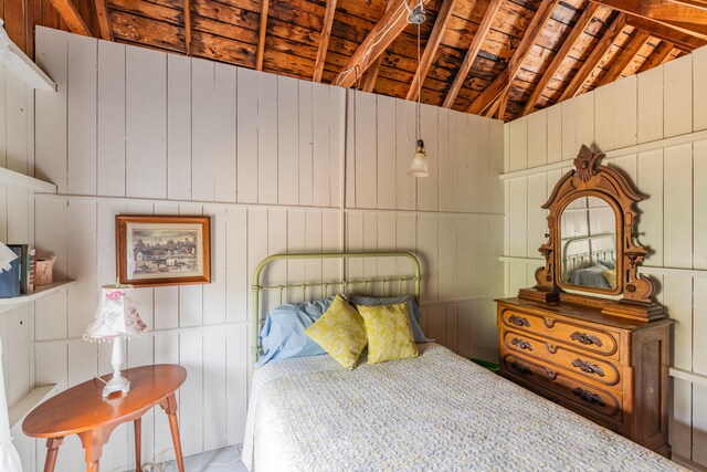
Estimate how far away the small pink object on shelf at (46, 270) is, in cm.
188.9
